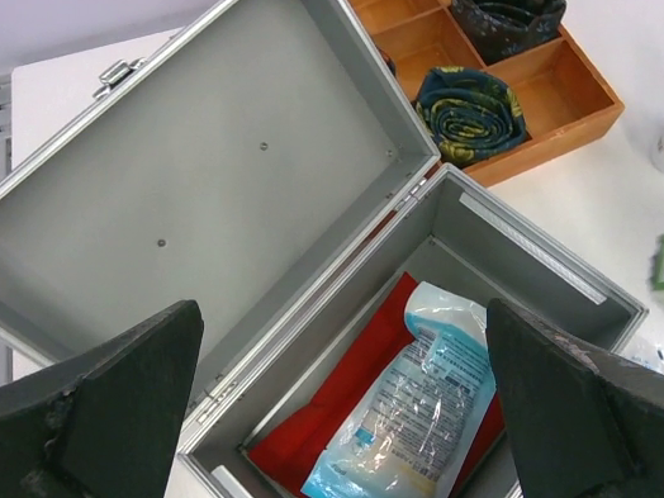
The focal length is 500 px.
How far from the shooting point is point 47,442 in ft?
0.24

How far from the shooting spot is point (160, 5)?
536 mm

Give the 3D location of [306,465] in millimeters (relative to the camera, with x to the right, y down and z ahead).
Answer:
(-18, 154, 351)

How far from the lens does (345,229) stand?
33.3 cm

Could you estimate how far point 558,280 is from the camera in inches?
12.75

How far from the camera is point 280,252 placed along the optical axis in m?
0.33

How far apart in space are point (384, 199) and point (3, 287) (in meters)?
0.22

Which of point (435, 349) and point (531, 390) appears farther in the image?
point (435, 349)

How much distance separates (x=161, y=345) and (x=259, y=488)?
0.799 ft

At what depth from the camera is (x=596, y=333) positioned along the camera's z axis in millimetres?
344

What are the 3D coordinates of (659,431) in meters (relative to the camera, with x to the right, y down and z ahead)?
(0.045, 0.025, 0.065)

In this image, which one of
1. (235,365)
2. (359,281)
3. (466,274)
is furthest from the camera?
(466,274)

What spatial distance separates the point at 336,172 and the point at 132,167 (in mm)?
131

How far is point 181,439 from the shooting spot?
0.28 m

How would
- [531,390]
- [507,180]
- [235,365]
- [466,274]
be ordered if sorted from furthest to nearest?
1. [507,180]
2. [466,274]
3. [235,365]
4. [531,390]

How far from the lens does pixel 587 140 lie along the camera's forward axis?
1.479 feet

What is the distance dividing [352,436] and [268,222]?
15.2cm

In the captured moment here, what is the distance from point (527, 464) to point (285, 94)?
0.26 metres

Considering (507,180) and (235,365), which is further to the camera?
(507,180)

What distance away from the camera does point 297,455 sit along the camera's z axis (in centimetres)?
35.3

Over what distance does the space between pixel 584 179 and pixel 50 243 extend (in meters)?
0.43

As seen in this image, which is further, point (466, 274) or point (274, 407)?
point (466, 274)

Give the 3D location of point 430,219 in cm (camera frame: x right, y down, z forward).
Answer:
(7.9, -2.3, 39.8)
